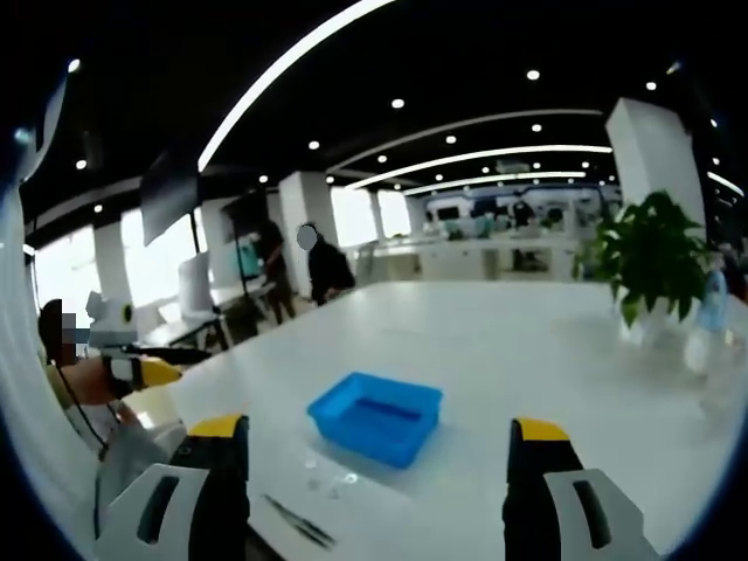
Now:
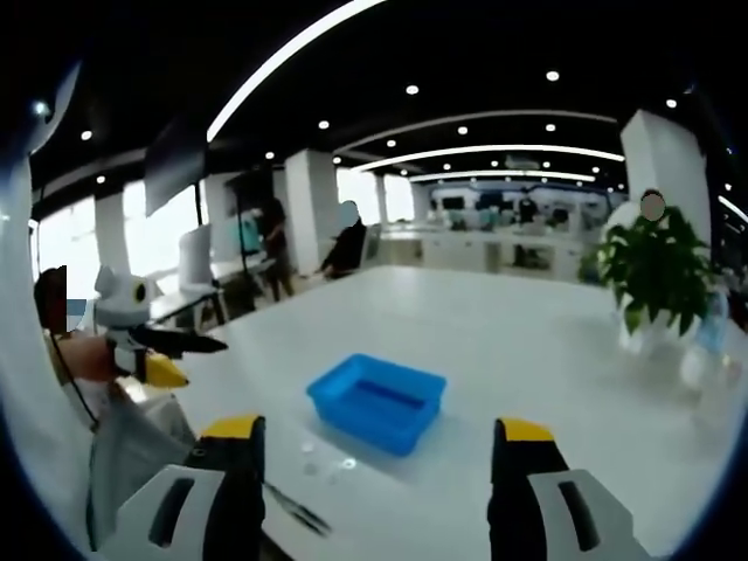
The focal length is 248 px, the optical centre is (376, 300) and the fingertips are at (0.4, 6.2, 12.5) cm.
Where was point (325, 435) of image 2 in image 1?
[327, 452]
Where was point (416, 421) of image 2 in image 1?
[415, 433]
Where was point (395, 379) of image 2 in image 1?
[393, 394]
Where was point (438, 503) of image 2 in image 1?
[441, 511]
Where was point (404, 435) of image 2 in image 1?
[404, 448]
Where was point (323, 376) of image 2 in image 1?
[322, 396]
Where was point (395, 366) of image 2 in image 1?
[392, 382]
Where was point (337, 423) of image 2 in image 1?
[338, 440]
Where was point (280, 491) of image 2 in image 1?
[283, 505]
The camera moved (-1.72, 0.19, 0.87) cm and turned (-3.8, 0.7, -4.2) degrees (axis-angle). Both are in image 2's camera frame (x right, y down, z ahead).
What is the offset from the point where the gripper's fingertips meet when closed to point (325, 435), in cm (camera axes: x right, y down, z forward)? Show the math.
In image 1: (327, 452)
Lens distortion: too large to triangulate
Depth ≈ 30.7 cm
Right of the camera ≈ -7.1 cm
Down from the camera ≈ 19.0 cm
Offset = (right, down, depth) − fingertips = (-7.1, 19.0, 30.7) − (0.4, 6.2, 12.5) = (-7.5, 12.8, 18.2) cm
Between the fingers? no
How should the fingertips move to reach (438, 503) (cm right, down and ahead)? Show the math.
In image 1: (441, 511)
Lens distortion: too large to triangulate
Depth ≈ 19.3 cm
Right of the camera ≈ 6.7 cm
Down from the camera ≈ 21.7 cm
Offset = (right, down, depth) − fingertips = (6.7, 21.7, 19.3) − (0.4, 6.2, 12.5) = (6.3, 15.5, 6.8) cm
Between the fingers? no
